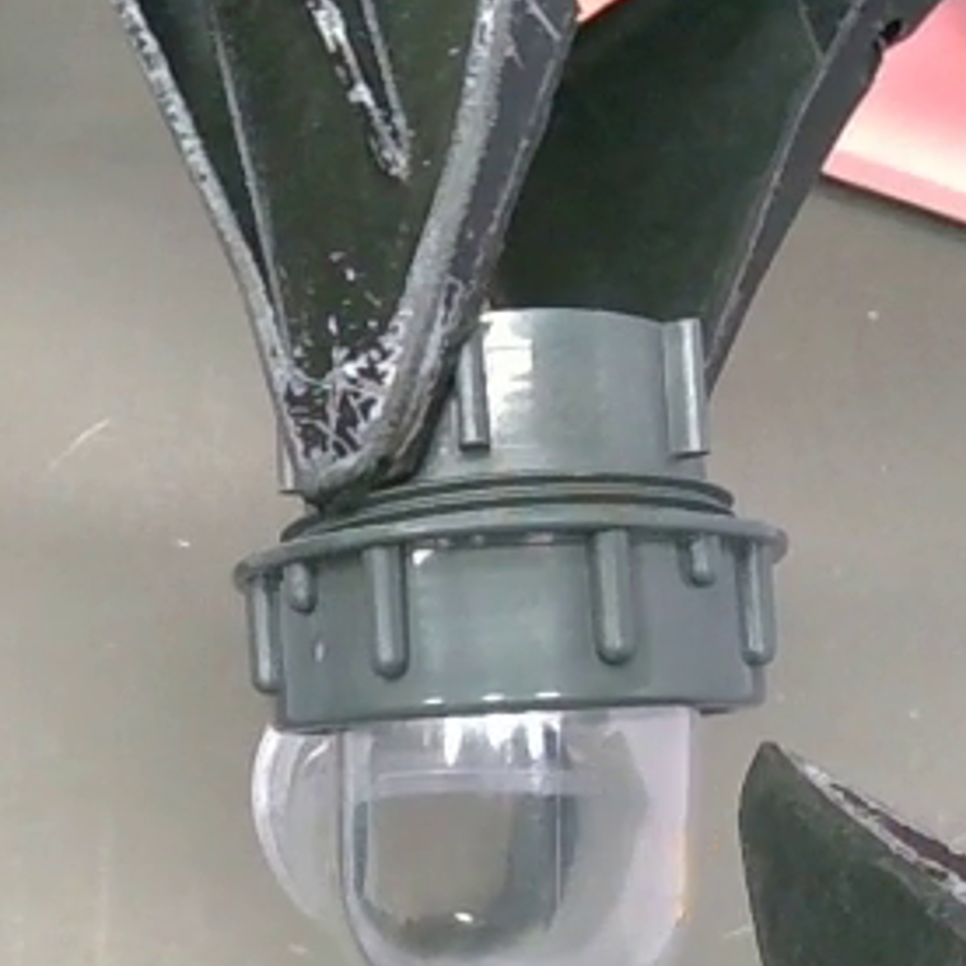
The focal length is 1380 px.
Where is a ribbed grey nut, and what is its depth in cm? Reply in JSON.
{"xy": [561, 558], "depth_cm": 14.5}
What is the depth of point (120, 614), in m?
0.444
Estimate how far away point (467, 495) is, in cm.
14.7
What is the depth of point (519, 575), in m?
0.145
